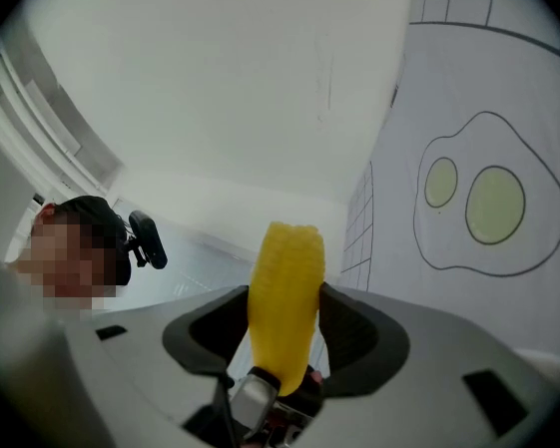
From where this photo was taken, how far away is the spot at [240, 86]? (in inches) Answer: roughly 9.8 in
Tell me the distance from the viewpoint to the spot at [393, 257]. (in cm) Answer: roughly 15.9 cm
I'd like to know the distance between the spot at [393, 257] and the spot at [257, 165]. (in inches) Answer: roughly 18.2 in
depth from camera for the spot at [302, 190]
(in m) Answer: roughly 0.531 m
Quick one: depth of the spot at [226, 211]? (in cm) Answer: roughly 59.5 cm
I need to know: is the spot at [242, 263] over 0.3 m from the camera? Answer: yes
